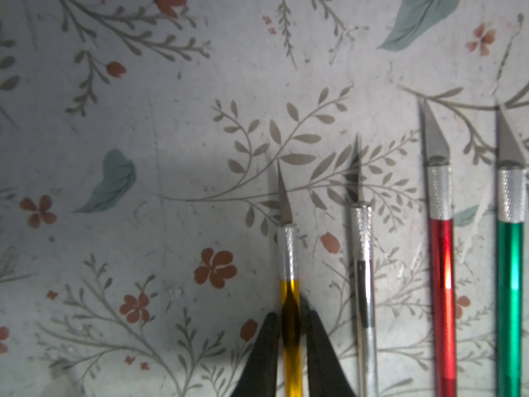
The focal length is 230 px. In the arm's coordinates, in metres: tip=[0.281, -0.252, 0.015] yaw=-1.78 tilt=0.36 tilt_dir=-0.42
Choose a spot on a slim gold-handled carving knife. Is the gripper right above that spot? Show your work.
Slim gold-handled carving knife: pixel (287, 264)
Spot straight below the gripper: (289, 322)
Error right in the image ≈ -0.001 m
Error up in the image ≈ 0.023 m
Image right, in the arm's axes = (cos(yaw), sin(yaw)) = (cos(-1.78), sin(-1.78)) = (-0.208, -0.978)
Image up, in the arm's axes = (-sin(yaw), cos(yaw)) = (0.978, -0.208)
Move = error right × image right + error up × image up = -0.001 × (-0.208, -0.978) + 0.023 × (0.978, -0.208) = (0.023, -0.004) m
New position = tip + move = (0.281, -0.252) + (0.023, -0.004) = (0.304, -0.256) m
Distance to move = √(0.023² + (-0.004)²) = 0.023 m
Lined up (within 0.02 m)? 0.023 ≥ 0.02, so no
